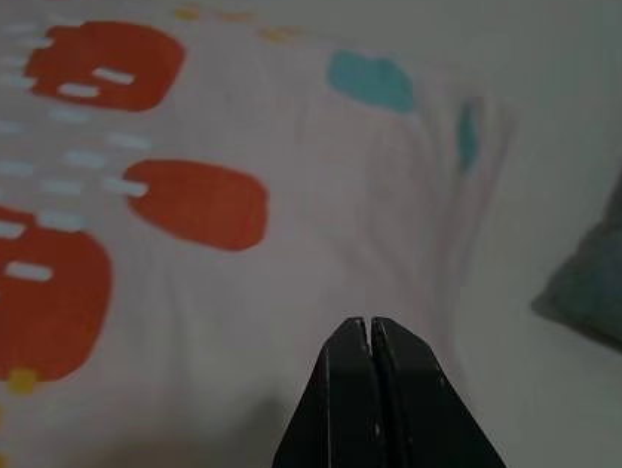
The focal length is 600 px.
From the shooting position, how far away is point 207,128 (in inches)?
10.84

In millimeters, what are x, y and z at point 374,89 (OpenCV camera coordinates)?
(34, -77, 331)

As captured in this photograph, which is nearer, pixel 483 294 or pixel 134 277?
pixel 134 277

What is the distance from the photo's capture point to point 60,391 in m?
0.210

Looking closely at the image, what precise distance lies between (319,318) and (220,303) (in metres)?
0.039

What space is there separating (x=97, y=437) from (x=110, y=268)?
61 mm

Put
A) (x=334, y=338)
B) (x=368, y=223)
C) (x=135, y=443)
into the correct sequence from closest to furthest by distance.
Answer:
1. (x=334, y=338)
2. (x=135, y=443)
3. (x=368, y=223)

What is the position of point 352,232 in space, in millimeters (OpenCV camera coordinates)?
(18, 0, 264)

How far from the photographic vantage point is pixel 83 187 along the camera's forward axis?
0.812 ft

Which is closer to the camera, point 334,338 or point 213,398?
point 334,338

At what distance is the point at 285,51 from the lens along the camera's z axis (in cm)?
33.1

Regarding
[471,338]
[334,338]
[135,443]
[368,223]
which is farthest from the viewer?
[471,338]

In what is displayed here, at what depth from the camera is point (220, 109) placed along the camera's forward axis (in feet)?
0.936

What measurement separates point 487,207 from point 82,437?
36.1 centimetres

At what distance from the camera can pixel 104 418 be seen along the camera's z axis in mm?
208

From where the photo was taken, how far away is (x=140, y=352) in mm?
217

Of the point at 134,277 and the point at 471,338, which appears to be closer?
the point at 134,277

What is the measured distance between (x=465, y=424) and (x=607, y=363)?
38.3 cm

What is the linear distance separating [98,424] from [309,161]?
0.142m

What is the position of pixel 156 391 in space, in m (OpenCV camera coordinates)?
(-0.055, 0.056, 0.212)

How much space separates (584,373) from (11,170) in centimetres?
36.2

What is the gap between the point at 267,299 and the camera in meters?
0.233

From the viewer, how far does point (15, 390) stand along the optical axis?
0.209 meters
